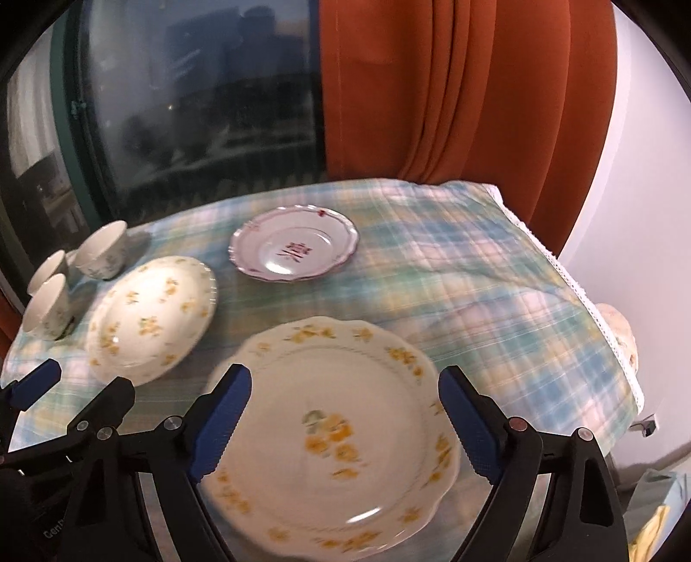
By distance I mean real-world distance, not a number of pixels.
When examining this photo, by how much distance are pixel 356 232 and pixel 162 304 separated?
282mm

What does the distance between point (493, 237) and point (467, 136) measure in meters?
0.217

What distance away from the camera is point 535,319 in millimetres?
290

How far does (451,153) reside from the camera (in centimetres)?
45.2

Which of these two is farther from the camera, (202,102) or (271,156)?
(271,156)

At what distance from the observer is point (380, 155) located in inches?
19.30

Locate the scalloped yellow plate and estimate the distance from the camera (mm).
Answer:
[333,437], 204 mm

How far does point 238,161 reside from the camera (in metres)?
0.589

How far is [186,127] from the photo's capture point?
47.9cm

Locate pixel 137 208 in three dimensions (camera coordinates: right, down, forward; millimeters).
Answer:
(-608, -261, 585)

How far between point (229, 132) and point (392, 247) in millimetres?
508

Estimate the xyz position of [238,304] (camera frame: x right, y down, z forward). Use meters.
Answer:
(-0.129, 0.010, 0.310)

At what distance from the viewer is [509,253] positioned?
38.7 cm

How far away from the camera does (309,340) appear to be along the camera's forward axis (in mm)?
248

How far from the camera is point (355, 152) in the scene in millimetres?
493

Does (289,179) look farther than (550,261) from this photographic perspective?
Yes

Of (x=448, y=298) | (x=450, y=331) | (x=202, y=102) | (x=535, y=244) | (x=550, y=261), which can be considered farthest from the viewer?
(x=202, y=102)

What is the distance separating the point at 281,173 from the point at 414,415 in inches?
25.80
